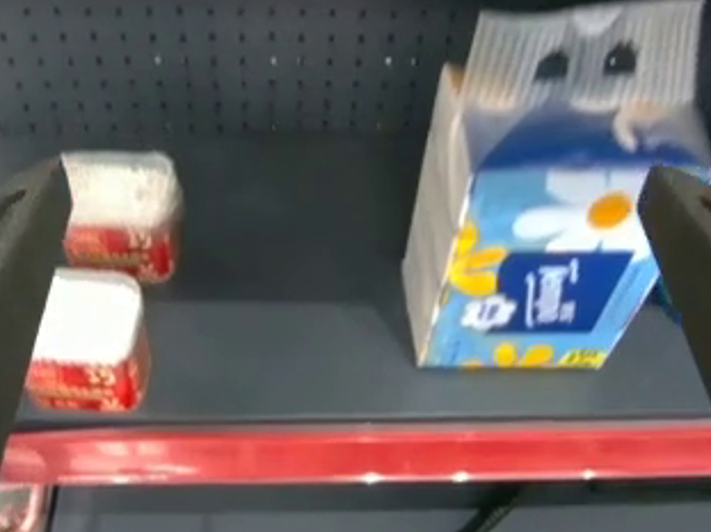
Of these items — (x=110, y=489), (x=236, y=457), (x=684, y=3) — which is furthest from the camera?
(x=110, y=489)

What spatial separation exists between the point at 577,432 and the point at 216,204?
33.2cm

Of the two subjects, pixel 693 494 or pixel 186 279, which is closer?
pixel 186 279

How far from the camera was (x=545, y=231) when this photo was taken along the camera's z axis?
43.9cm

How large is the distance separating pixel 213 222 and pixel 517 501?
0.521 metres

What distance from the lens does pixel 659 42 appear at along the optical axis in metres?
0.415

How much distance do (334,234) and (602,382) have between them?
23.2cm

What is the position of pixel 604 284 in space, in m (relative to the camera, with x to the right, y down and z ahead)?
(0.155, 0.011, 0.483)

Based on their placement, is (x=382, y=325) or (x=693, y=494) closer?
(x=382, y=325)

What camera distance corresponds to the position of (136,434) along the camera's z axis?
1.667 feet

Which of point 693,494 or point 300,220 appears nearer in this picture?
point 300,220

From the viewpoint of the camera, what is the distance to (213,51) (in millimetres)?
624

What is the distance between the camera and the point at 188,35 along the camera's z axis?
0.611 m

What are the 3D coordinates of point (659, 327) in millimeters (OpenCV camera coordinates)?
(233, 46, 602)

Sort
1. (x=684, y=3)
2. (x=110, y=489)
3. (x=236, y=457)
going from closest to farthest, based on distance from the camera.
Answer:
(x=684, y=3) < (x=236, y=457) < (x=110, y=489)

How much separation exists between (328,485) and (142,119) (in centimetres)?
48.0

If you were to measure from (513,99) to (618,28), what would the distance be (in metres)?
0.064

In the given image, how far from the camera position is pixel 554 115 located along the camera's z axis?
16.67 inches

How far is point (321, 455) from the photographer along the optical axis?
52.8 centimetres

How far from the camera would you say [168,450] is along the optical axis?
20.25 inches

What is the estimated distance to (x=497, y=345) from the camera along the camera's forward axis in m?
0.530

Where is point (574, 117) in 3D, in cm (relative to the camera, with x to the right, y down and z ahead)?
(12.2, -8.3, 42.4)

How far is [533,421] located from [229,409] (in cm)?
21.0
